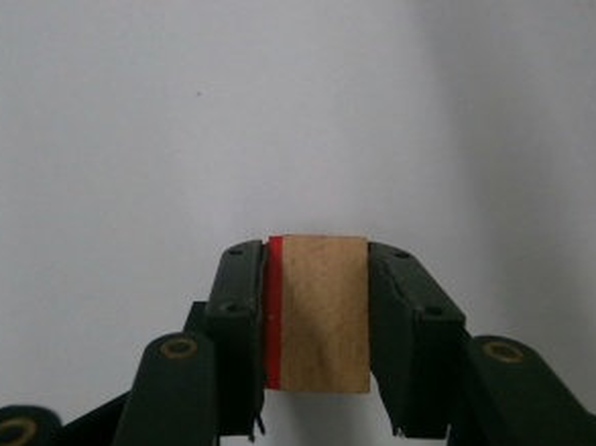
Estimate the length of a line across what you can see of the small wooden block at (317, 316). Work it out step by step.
Actual size ≈ 2.8 cm
Opposite edges: (317, 235), (317, 392)
Size in pixels = 392 - 235 = 157 px
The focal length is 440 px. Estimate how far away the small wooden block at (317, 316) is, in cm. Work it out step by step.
Distance = focal length × actual size / size in pixels = 440 × 2.8 / 157 = 7.8 cm
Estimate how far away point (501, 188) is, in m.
0.13
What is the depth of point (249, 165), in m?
0.13
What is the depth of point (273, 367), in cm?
8.2
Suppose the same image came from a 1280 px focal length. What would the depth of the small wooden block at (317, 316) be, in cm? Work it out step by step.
Distance = focal length × actual size / size in pixels = 1280 × 2.8 / 157 = 22.8 cm
